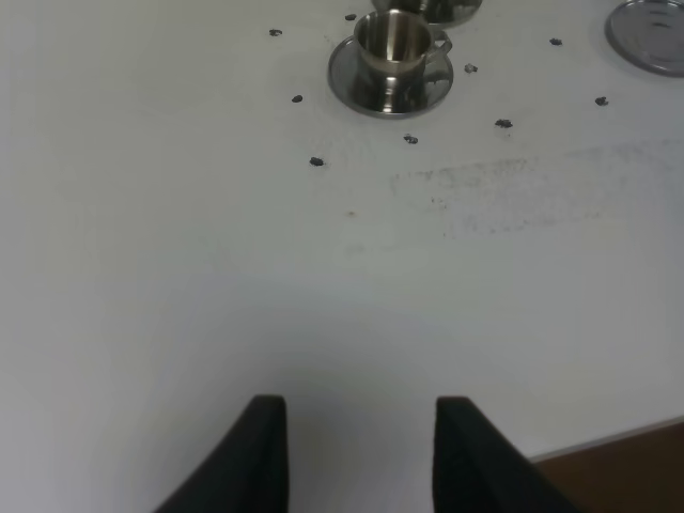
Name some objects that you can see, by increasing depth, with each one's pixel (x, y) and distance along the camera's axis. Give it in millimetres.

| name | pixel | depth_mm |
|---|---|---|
| metal saucer | [369, 94] | 466 |
| metal cup | [394, 44] | 475 |
| metal saucer | [649, 34] | 517 |

